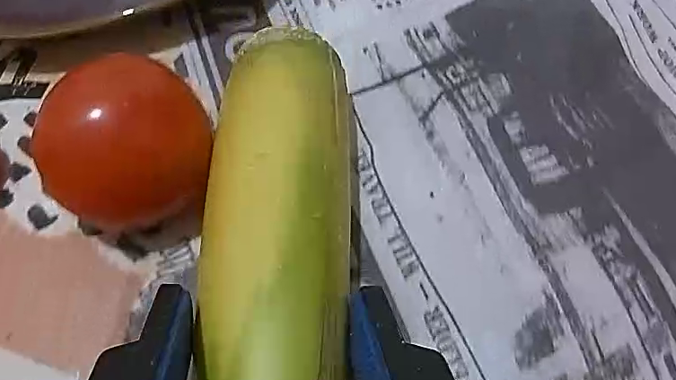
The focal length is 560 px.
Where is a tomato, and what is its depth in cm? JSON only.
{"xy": [121, 141], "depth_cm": 13.1}
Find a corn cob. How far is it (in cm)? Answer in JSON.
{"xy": [278, 240], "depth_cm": 11.3}
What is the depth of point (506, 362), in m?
0.120
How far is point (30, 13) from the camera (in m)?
0.205
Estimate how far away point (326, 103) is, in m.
0.136
